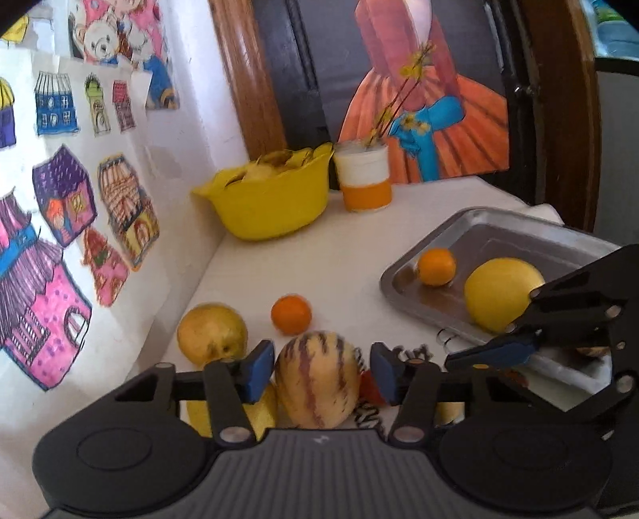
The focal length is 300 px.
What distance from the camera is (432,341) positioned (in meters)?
0.201

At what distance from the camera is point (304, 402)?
0.136 meters

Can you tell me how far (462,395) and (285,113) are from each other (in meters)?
0.742

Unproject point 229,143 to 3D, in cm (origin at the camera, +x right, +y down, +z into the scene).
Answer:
(-17.1, -24.9, 49.4)

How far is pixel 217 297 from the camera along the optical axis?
0.314 m

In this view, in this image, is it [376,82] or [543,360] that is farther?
[376,82]

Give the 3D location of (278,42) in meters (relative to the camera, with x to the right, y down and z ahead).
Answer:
(-0.107, -0.582, 0.559)

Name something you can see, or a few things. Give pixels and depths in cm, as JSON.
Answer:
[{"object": "striped melon", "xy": [315, 395], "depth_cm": 13.6}]

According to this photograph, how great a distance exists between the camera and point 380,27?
21.93 inches

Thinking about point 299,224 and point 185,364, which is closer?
point 185,364

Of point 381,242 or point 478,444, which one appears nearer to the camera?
point 478,444

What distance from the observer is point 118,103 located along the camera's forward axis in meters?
0.209

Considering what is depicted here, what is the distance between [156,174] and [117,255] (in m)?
0.141

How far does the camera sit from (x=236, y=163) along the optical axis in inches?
20.23

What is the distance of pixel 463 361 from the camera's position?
0.492 feet

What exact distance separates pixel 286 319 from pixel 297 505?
0.194 metres

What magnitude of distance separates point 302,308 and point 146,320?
13.8 centimetres

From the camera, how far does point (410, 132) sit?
719mm
